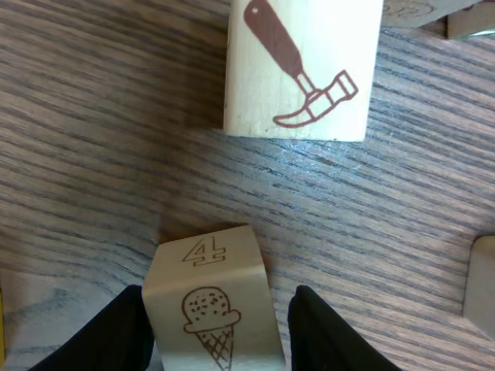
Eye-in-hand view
Operator: Would you say the ice-cream cube near (x=209, y=299) is less than 3.4 cm from the gripper's fingertips? Write 1 for yes and 0 for no.
Robot: 1
